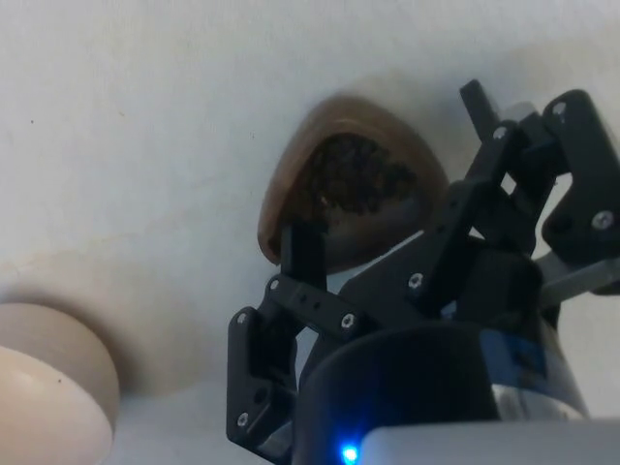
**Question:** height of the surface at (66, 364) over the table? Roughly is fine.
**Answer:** It's 2 inches up.

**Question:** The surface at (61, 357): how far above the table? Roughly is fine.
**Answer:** It's 2 inches up.

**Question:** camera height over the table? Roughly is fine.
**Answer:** The camera is at 9 inches.

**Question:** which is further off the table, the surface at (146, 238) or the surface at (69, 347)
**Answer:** The surface at (69, 347) is higher.

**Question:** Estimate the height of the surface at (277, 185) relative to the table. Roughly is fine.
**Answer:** It's 1 inch up.

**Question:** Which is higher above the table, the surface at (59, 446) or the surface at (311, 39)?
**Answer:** It's the surface at (59, 446).

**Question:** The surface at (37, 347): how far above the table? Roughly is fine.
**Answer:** Its height is 2 inches.

